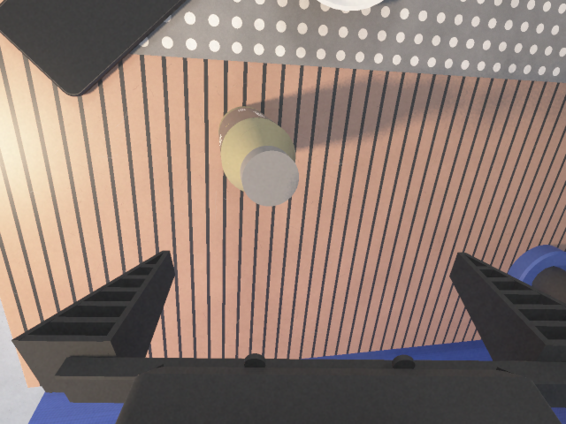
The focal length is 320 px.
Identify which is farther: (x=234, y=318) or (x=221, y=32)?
(x=234, y=318)

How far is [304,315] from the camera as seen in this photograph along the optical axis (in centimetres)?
40.2

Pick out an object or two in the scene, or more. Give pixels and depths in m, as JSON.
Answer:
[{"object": "bottle", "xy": [263, 163], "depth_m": 0.162}]

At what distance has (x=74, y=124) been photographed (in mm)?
271

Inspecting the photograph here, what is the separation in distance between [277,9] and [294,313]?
32.2cm

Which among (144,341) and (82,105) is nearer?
(144,341)

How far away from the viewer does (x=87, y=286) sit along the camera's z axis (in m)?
0.33

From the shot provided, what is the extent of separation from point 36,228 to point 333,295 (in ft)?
1.05

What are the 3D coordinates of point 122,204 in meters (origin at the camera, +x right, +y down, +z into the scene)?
(-0.152, -0.007, 0.304)

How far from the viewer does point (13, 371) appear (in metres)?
1.19

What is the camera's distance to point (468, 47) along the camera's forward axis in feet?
1.02

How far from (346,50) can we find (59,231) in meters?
0.32

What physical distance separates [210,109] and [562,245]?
1.637 ft

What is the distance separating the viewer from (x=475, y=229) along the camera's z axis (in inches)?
15.87

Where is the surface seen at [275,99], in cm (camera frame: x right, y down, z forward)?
(-0.7, -10.4, 29.5)

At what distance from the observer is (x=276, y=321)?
39.7 cm

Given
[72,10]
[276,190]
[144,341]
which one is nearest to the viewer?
[144,341]

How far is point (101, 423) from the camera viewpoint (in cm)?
38.8
